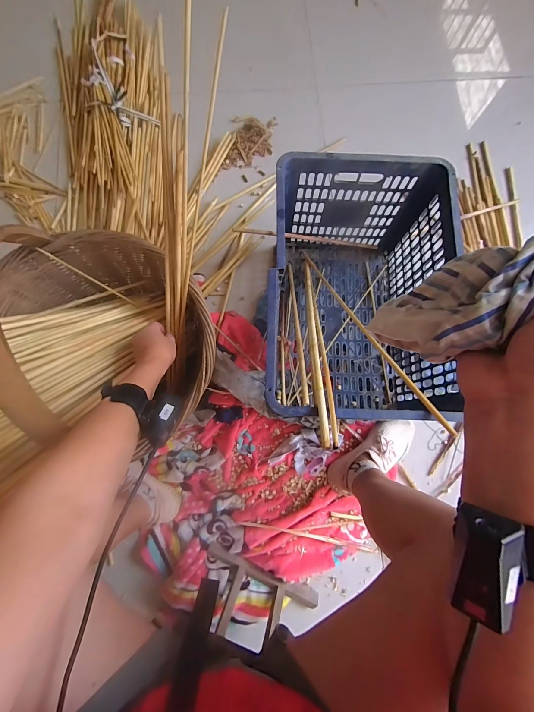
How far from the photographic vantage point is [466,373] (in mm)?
230

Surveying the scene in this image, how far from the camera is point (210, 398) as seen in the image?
2.257 ft

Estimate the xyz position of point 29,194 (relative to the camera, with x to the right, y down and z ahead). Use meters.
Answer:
(-0.692, -0.471, 0.844)

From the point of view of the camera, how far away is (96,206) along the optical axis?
2.697 ft

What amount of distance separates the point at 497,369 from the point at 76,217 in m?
1.027

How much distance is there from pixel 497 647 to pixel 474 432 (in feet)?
0.461

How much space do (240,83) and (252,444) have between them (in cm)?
109.0

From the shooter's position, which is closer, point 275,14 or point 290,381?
point 290,381

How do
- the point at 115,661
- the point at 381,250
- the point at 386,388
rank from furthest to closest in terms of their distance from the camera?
1. the point at 381,250
2. the point at 386,388
3. the point at 115,661

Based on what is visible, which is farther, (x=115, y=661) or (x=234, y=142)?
(x=234, y=142)

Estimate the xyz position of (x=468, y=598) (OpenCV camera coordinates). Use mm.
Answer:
(130, 157, 187)

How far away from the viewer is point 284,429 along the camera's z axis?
725mm

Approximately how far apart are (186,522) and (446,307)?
2.328 ft

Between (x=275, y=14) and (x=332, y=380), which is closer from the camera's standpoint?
(x=332, y=380)

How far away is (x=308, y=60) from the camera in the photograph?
0.931 metres

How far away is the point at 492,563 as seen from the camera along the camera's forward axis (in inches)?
6.67

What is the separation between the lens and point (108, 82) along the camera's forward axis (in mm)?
831

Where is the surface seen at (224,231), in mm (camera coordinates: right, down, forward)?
(-119, -350, 812)

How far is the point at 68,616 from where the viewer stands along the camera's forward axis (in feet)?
1.012

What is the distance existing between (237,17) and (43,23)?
627mm

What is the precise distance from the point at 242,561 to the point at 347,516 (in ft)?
0.868

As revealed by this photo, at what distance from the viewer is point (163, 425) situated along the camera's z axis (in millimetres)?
377

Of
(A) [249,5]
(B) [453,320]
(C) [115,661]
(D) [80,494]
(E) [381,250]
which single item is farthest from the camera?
(A) [249,5]
